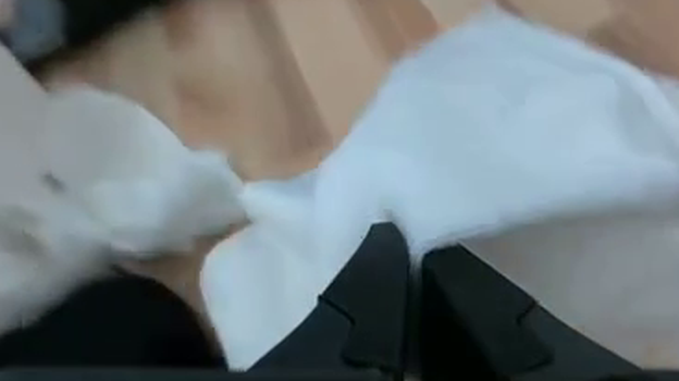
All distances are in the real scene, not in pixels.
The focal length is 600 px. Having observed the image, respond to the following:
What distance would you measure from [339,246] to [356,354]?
0.056m

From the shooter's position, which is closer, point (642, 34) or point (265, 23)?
point (642, 34)

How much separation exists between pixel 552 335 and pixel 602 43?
0.293 metres

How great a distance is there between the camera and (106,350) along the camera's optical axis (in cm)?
23.2

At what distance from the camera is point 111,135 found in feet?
1.246

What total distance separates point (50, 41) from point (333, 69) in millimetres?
257

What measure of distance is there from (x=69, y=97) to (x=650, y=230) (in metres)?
0.377

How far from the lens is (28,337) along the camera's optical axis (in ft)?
0.812

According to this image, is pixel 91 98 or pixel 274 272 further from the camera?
pixel 91 98

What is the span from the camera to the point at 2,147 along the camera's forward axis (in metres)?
0.346

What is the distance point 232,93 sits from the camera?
403 mm

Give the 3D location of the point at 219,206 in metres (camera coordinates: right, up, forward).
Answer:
(-0.066, -0.008, 0.331)

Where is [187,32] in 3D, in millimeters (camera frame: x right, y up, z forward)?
(-117, 123, 459)

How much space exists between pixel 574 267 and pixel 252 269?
0.231 feet

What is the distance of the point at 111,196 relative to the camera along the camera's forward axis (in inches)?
12.44

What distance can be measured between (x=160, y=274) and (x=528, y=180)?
0.269 meters

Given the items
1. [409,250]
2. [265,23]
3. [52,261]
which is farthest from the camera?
[265,23]

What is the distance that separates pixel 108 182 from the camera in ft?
1.131

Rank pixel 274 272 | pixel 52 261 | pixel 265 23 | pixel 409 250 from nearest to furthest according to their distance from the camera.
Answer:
pixel 409 250 < pixel 274 272 < pixel 52 261 < pixel 265 23

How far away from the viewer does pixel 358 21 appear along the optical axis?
39.5cm

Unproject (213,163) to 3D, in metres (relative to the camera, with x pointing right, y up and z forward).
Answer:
(-0.070, 0.015, 0.339)

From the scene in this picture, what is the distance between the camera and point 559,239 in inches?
4.46

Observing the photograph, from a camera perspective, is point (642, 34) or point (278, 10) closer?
point (642, 34)
